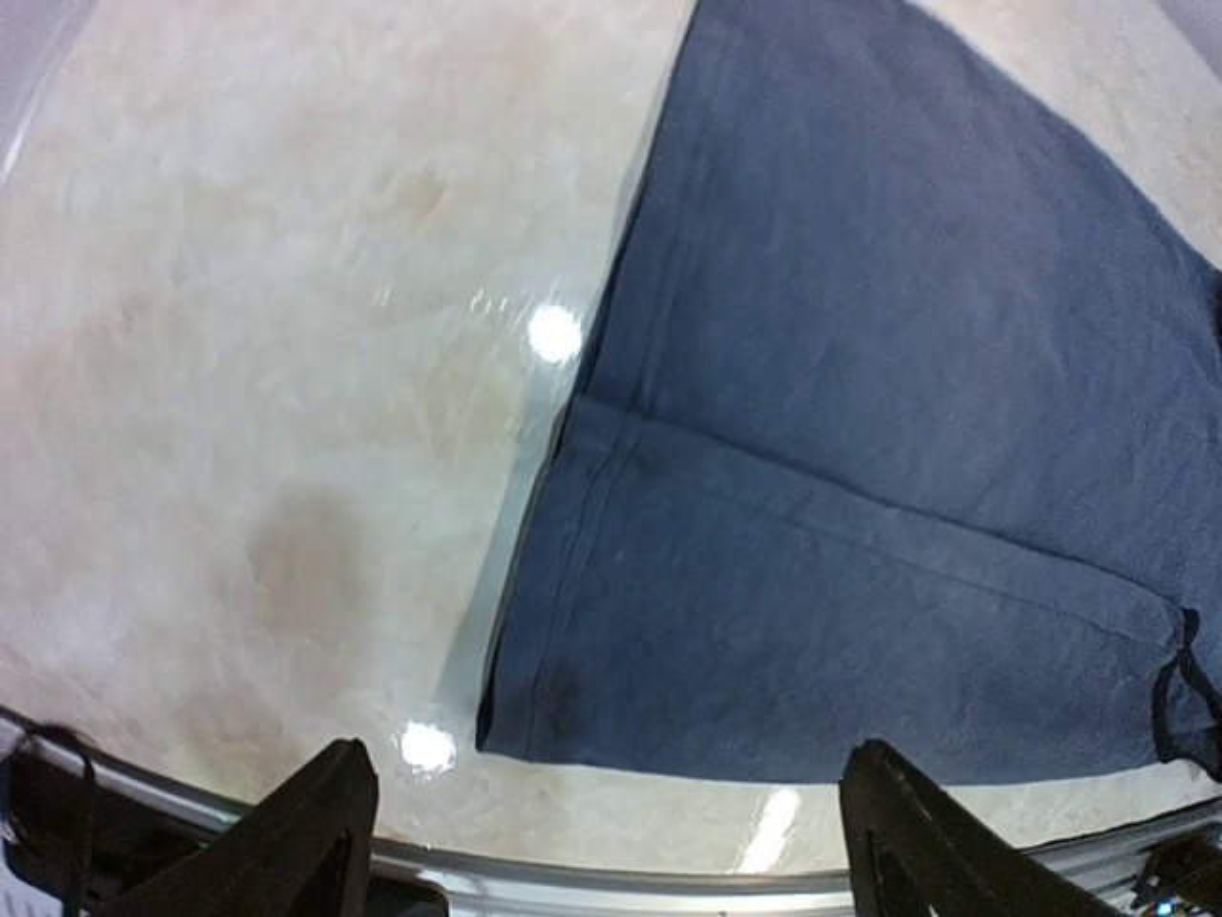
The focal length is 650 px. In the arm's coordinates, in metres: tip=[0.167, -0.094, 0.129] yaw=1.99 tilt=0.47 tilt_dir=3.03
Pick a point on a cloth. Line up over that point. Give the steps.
Cloth: pixel (884, 478)
Going straight down, the gripper lands at: (516, 594)
Gap right in the picture: about 0.153 m
Gap up in the picture: about 0.035 m
Picture right, in the arm's axes = (cos(yaw), sin(yaw)) = (cos(1.99), sin(1.99)) = (-0.407, 0.913)
Picture up, in the arm's axes = (-sin(yaw), cos(yaw)) = (-0.913, -0.407)
Move = gap right * picture right + gap up * picture up = 0.153 * (-0.407, 0.913) + 0.035 * (-0.913, -0.407) = (-0.094, 0.125) m
Goal = tip + move = (0.167, -0.094) + (-0.094, 0.125) = (0.073, 0.031) m
Distance to move = sqrt((-0.094)^2 + 0.125^2) = 0.156 m
Lined up already (within 0.02 m)? 0.156 >= 0.02, so no
